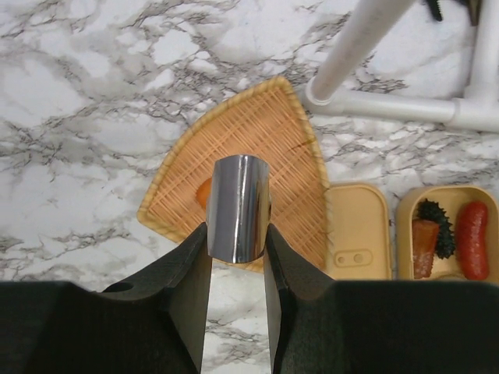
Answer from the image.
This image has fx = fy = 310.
- If you push the red sausage located at (473, 234) sideways from its left side, as seen from the camera, does it move away from the gripper or toward the gripper?
1. away from the gripper 2. toward the gripper
- 1.
- To drag the tan lunch box located at (448, 195) toward the centre of the photo, which way should it be pulled, right or left?
1. left 2. right
- 1.
